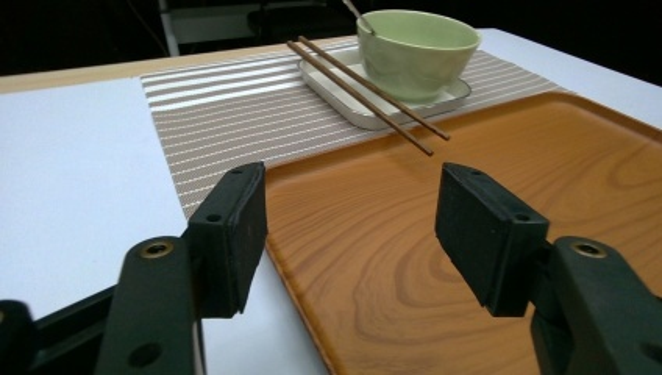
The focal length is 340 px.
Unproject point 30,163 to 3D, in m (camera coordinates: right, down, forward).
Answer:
(-0.213, -0.017, 0.238)

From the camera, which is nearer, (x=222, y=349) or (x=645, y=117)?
(x=222, y=349)

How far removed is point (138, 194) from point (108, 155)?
0.06 m

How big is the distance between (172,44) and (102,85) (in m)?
1.34

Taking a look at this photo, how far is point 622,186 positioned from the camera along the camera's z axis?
0.864 feet

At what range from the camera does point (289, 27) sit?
1232mm

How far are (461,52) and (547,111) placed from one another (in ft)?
0.44

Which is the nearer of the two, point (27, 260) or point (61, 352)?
point (61, 352)

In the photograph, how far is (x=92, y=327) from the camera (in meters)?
0.07

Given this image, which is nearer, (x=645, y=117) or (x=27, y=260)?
(x=27, y=260)

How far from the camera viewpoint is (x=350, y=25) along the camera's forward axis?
49.94 inches

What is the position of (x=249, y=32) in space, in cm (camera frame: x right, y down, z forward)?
(-34.7, -65.8, 142.8)

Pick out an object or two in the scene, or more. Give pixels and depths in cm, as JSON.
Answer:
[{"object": "bowl", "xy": [419, 49], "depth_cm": 29.2}]

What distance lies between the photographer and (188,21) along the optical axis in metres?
1.46

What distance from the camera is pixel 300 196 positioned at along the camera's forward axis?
230mm

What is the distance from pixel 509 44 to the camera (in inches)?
20.98

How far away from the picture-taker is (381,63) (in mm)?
322

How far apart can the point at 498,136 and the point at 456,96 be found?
0.07 meters
